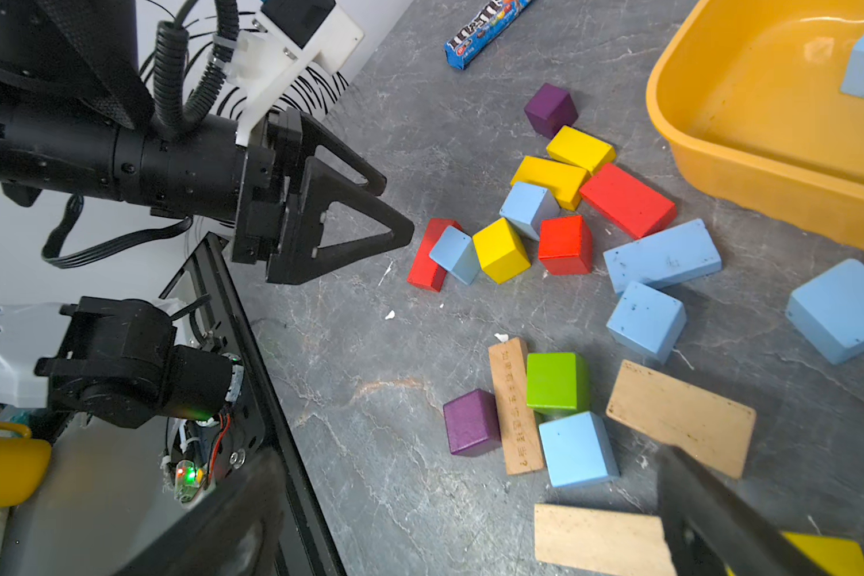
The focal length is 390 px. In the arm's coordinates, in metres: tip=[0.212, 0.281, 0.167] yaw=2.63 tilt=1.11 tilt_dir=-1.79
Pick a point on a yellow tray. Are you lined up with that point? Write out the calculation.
Yellow tray: pixel (830, 160)
Going straight down, the gripper lands at: (614, 493)
Error right in the picture ≈ 0.152 m
Error up in the picture ≈ 0.151 m
Picture right, in the arm's axes = (cos(yaw), sin(yaw)) = (cos(2.63), sin(2.63)) = (-0.872, 0.490)
Picture up, in the arm's axes = (-sin(yaw), cos(yaw)) = (-0.490, -0.872)
Move = error right × picture right + error up × picture up = 0.152 × (-0.872, 0.490) + 0.151 × (-0.490, -0.872) = (-0.207, -0.057) m
Goal = tip + move = (0.212, 0.281) + (-0.207, -0.057) = (0.005, 0.224) m
Length of the move = √((-0.207)² + (-0.057)²) = 0.215 m
Lined up (within 0.02 m)? 0.215 ≥ 0.02, so no
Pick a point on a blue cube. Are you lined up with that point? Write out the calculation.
Blue cube: pixel (845, 309)
Going straight down, the gripper lands at: (614, 493)
Error right in the picture ≈ 0.119 m
Error up in the picture ≈ 0.063 m
Picture right, in the arm's axes = (cos(yaw), sin(yaw)) = (cos(2.63), sin(2.63)) = (-0.872, 0.490)
Picture up, in the arm's axes = (-sin(yaw), cos(yaw)) = (-0.490, -0.872)
Move = error right × picture right + error up × picture up = 0.119 × (-0.872, 0.490) + 0.063 × (-0.490, -0.872) = (-0.135, 0.003) m
Goal = tip + move = (0.212, 0.281) + (-0.135, 0.003) = (0.077, 0.284) m
Length of the move = √((-0.135)² + 0.003²) = 0.135 m
Lined up (within 0.02 m)? 0.135 ≥ 0.02, so no
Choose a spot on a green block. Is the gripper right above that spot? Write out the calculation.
Green block: pixel (557, 379)
Going straight down, the gripper lands at: (614, 493)
Error right in the picture ≈ -0.014 m
Error up in the picture ≈ 0.052 m
Picture right, in the arm's axes = (cos(yaw), sin(yaw)) = (cos(2.63), sin(2.63)) = (-0.872, 0.490)
Picture up, in the arm's axes = (-sin(yaw), cos(yaw)) = (-0.490, -0.872)
Move = error right × picture right + error up × picture up = -0.014 × (-0.872, 0.490) + 0.052 × (-0.490, -0.872) = (-0.013, -0.052) m
Goal = tip + move = (0.212, 0.281) + (-0.013, -0.052) = (0.199, 0.229) m
Length of the move = √((-0.013)² + (-0.052)²) = 0.054 m
Lined up (within 0.02 m)? 0.054 ≥ 0.02, so no
